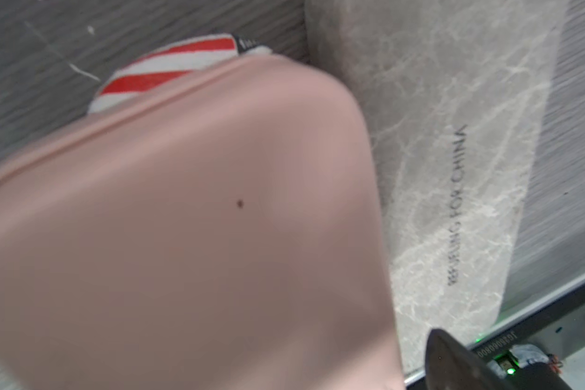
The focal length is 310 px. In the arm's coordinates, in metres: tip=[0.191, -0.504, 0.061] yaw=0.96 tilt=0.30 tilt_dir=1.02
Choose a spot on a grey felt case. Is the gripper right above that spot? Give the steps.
Grey felt case: pixel (441, 122)
Spot straight below the gripper: (267, 349)
Offset right in the image ≈ 0.054 m
Offset up in the image ≈ 0.060 m
Image right, in the arm's axes = (cos(yaw), sin(yaw)) = (cos(0.96), sin(0.96)) = (0.574, 0.819)
Image up, in the arm's axes = (-sin(yaw), cos(yaw)) = (-0.819, 0.574)
Move = offset right × image right + offset up × image up = 0.054 × (0.574, 0.819) + 0.060 × (-0.819, 0.574) = (-0.018, 0.079) m
Target = tip + move = (0.191, -0.504) + (-0.018, 0.079) = (0.173, -0.425) m
Distance to move = √((-0.018)² + 0.079²) = 0.081 m
Lined up (within 0.02 m)? 0.081 ≥ 0.02, so no
